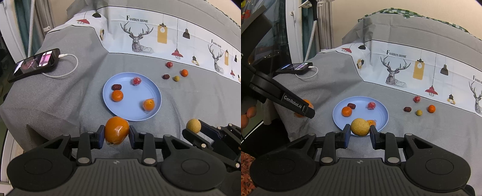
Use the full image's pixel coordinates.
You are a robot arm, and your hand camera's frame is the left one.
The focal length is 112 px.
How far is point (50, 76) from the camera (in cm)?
21.3
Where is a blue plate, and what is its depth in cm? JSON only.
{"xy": [150, 89], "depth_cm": 40.2}
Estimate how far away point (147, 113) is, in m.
0.348
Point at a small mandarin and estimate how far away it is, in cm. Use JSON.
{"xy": [184, 72], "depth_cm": 46.4}
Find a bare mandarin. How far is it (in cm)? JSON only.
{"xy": [116, 95], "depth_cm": 35.2}
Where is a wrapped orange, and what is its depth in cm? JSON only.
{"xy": [149, 104], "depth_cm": 33.7}
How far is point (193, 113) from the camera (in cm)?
35.6
